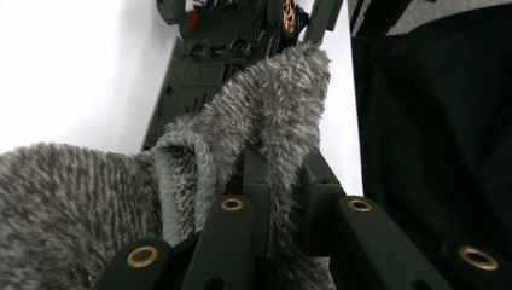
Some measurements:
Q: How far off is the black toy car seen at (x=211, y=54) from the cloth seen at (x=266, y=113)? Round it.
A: approx. 5 centimeters
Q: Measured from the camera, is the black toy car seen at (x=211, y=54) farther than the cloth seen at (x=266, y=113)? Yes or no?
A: yes
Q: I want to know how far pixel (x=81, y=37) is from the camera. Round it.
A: approx. 17 centimeters
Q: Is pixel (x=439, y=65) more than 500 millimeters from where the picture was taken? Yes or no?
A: no
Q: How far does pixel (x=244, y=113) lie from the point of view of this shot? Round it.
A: approx. 10 centimeters
